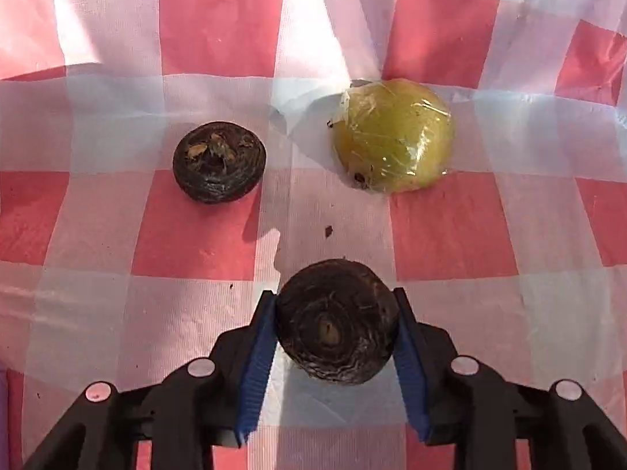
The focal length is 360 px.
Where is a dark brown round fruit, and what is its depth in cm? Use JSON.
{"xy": [337, 322], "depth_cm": 10.1}
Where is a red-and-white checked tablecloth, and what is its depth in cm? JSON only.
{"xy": [452, 232], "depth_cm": 15.0}
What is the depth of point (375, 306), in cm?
10.1
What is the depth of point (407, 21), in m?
0.139
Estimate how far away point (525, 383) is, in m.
0.118
